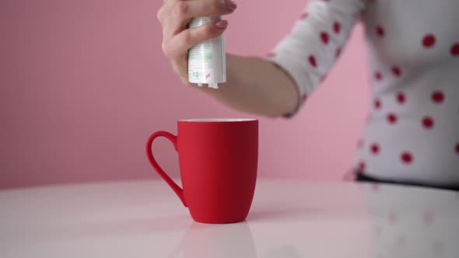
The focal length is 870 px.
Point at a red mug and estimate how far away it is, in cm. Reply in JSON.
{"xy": [214, 167], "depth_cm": 89.1}
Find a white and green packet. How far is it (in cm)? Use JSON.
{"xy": [207, 57], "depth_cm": 88.2}
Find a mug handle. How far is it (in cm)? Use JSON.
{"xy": [158, 167], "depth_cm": 93.3}
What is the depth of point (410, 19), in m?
1.333
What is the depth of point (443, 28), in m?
1.305
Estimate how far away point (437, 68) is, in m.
1.311
